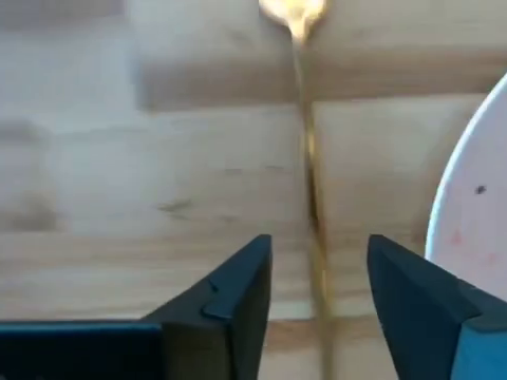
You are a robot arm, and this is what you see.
[request] For the fingertips to meet the fork at (308, 168), what sideways, vertical and forward/back shift is required, in centimetres? A rough figure will do. Don't use digits.
[reply] left zero centimetres, up two centimetres, forward three centimetres
